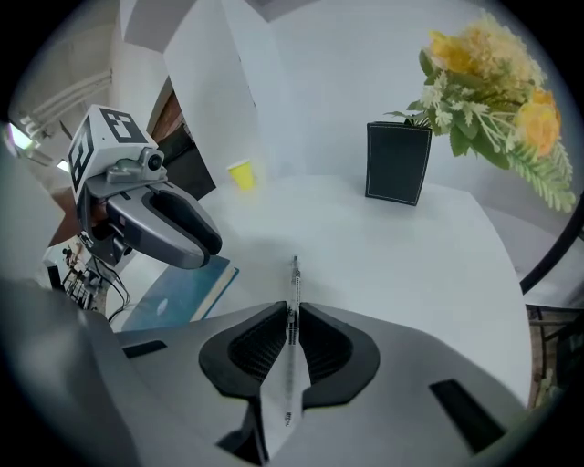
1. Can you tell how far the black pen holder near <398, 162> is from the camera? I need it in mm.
150 millimeters
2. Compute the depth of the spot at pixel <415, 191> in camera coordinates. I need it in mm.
158 millimeters
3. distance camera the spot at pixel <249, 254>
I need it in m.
0.185 meters
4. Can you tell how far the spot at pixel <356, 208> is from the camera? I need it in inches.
8.0 inches
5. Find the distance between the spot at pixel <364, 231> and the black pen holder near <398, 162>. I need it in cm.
11.0 centimeters
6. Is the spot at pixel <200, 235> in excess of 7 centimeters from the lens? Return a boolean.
true
